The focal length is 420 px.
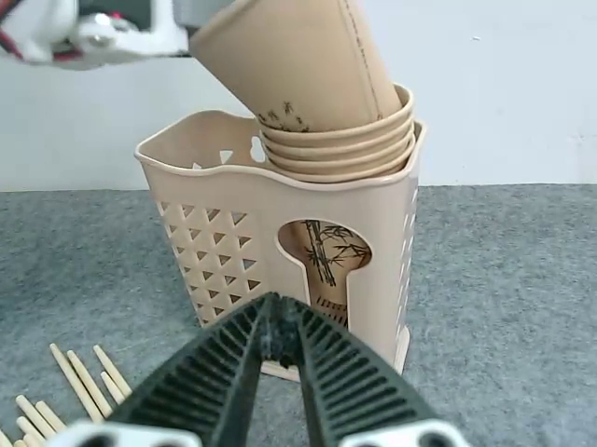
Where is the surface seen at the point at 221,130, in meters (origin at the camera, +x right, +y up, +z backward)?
(-0.057, 0.061, -0.273)

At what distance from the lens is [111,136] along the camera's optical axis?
1.634 ft

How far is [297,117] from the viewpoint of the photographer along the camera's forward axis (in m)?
0.170

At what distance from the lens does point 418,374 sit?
277mm

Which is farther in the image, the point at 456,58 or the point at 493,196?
the point at 493,196

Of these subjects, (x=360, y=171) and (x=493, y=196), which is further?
(x=493, y=196)

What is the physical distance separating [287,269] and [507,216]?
285mm

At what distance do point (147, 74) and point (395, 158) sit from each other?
0.365m

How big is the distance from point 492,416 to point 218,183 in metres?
0.207

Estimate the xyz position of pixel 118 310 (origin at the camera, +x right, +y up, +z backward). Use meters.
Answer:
(-0.158, -0.072, -0.350)

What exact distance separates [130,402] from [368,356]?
5.1cm

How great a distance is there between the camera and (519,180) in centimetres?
46.7

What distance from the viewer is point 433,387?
0.268 m

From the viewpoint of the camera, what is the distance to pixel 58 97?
476 mm

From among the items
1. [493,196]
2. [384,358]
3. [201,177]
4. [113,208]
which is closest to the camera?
[201,177]

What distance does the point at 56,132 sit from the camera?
50.3cm

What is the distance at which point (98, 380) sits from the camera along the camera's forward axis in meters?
0.293

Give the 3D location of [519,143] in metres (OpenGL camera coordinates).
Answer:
(0.221, 0.085, -0.445)

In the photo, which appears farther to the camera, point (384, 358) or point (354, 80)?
point (384, 358)

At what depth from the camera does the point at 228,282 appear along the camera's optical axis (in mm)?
252

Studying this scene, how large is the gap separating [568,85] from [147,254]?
1.447 ft

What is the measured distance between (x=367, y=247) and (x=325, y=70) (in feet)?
0.278

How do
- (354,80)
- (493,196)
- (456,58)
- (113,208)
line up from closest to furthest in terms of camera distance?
1. (354,80)
2. (456,58)
3. (493,196)
4. (113,208)
